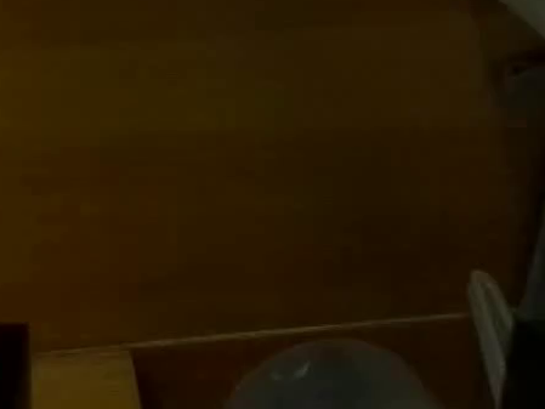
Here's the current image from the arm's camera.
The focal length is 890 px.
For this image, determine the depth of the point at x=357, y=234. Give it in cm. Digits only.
41.4

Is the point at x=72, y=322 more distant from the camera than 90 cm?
no

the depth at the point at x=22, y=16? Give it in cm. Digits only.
33.2

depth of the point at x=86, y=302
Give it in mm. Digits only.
400

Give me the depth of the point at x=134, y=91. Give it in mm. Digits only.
357

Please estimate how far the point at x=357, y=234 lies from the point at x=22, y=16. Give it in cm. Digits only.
17.7

